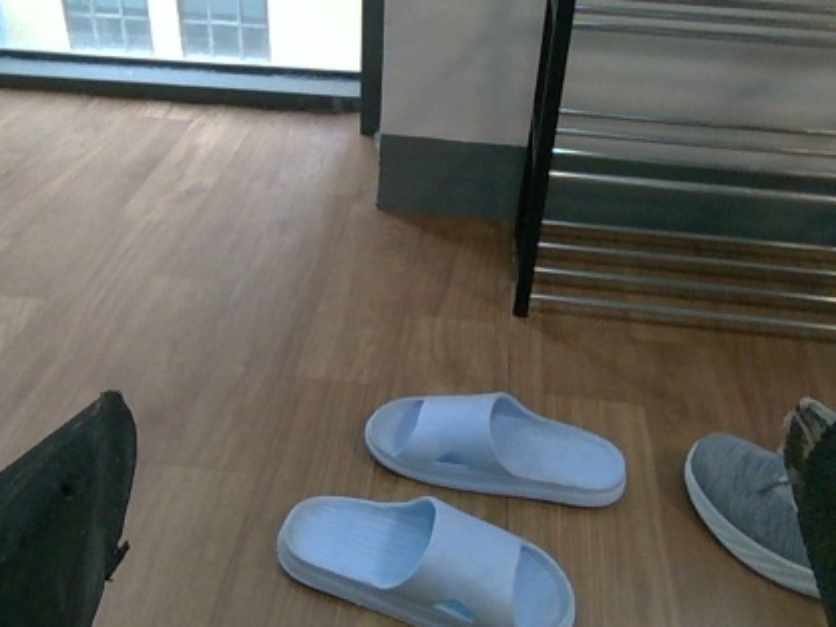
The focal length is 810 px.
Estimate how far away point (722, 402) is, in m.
0.783
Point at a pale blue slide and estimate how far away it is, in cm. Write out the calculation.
Position in the image: (419, 561)
Endpoints: (291, 512), (573, 618)
Size in the image = sqrt((573 - 291)^2 + (618 - 512)^2) = 301 px
Physical size: about 22.5 cm
Distance = focal length * physical size / size in the image = 810 * 22.5 / 301 = 60.5 cm
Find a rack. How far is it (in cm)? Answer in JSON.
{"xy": [776, 282], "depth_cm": 94.7}
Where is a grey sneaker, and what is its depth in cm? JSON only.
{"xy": [736, 481], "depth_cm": 68.0}
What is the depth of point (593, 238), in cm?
103.0
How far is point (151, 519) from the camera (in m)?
0.667
